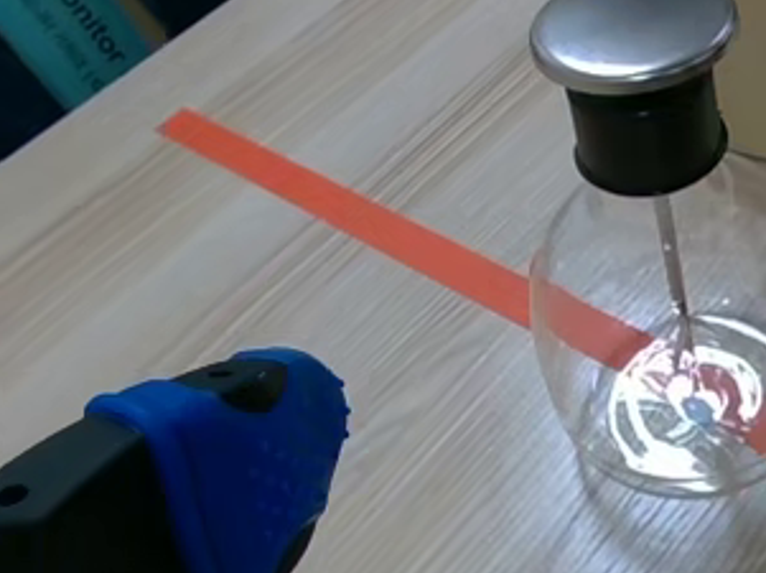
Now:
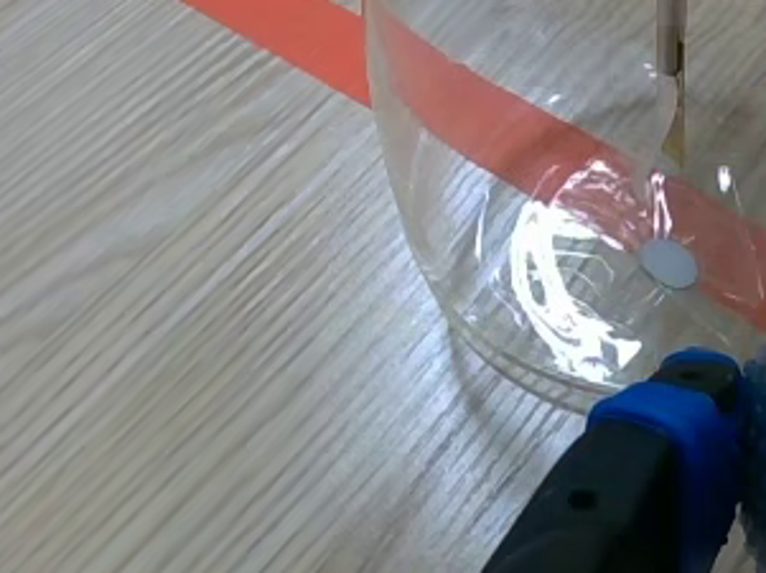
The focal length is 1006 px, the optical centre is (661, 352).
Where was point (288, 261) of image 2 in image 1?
[489, 419]
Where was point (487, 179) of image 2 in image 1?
[596, 368]
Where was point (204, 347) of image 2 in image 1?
[447, 469]
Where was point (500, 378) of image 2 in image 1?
[606, 478]
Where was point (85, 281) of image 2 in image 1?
[381, 436]
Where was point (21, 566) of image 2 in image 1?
out of view
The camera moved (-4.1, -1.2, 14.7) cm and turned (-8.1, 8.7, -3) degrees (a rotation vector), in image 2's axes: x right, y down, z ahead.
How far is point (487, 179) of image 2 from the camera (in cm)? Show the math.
Same point in image 1: (596, 368)
Lens distortion: small
With the camera's turn undone = (596, 368) rotated by (8.1, -8.7, 3) degrees = (442, 216)
Disparity in x = 442 - 487 = -45 px
Pixels from centre = 442 - 661 = -219 px
Depth = (focal length * move right - pixels from centre * move ahead) / disparity = (1006 * (-4.1) - (-219) * 14.7) / (-45) = (-4124.6 - (-3219.3)) / (-45) = -905.3 / (-45) = 20.1 cm
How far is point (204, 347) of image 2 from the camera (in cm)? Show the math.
Same point in image 1: (447, 469)
Lens distortion: small
With the camera's turn undone = (447, 469) rotated by (8.1, -8.7, 3) degrees = (280, 312)
Disparity in x = 280 - 204 = 76 px
Pixels from centre = 280 - 661 = -381 px
Depth = (focal length * move right - pixels from centre * move ahead) / disparity = (1006 * (-4.1) - (-381) * 14.7) / 76 = (-4124.6 - (-5600.7)) / 76 = 1476.1 / 76 = 19.4 cm
